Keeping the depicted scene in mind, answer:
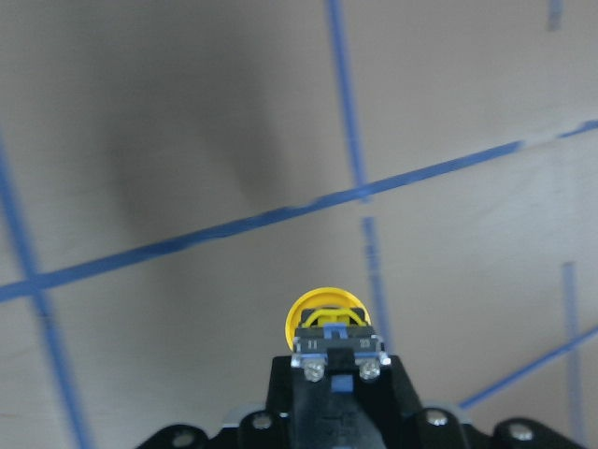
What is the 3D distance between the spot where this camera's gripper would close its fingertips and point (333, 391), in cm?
3.3

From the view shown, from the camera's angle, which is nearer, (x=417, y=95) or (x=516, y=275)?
(x=417, y=95)

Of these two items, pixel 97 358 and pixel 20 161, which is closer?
pixel 20 161

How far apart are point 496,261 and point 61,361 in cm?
38.6

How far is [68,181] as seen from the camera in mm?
272

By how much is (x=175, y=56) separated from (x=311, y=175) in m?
0.128

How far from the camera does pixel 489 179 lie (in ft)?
1.364

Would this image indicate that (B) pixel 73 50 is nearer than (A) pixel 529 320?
Yes

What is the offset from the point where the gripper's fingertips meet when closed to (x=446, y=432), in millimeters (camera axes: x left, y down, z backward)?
(-23, -7, 54)

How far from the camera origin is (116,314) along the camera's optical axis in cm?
29.3

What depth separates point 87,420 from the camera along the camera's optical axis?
0.293 m

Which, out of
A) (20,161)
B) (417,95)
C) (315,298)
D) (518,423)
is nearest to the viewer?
(518,423)

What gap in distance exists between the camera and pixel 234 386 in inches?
13.16

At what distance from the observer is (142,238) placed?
29.4 cm

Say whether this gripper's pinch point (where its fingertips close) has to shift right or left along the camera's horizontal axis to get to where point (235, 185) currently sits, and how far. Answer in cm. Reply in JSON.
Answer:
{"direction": "left", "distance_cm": 6.0}

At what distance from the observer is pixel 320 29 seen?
328 mm

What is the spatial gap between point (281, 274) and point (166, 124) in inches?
5.44

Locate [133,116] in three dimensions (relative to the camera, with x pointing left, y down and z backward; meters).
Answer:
(0.110, -0.072, -0.283)

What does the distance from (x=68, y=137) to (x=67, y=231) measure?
0.059 m

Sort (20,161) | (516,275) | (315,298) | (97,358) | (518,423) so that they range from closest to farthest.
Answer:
1. (518,423)
2. (315,298)
3. (20,161)
4. (97,358)
5. (516,275)

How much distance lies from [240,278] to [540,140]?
333 millimetres

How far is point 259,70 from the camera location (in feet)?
1.027

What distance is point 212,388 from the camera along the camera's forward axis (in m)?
0.327

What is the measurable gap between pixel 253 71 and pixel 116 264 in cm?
16.5

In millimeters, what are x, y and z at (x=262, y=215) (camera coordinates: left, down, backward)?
(30, -8, -327)

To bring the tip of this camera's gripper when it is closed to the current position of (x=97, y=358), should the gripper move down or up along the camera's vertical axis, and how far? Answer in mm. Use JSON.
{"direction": "down", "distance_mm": 32}

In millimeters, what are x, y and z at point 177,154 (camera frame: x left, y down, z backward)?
(85, -49, -297)
